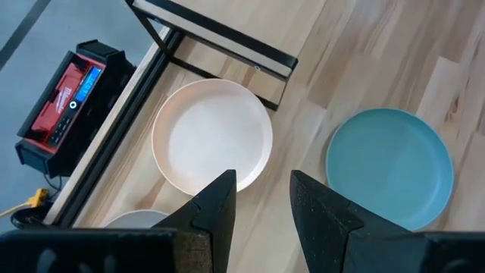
left or right from the jaws to the blue plate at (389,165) ... right
forward reach from fingertips to the blue plate (inches) ... 9.8
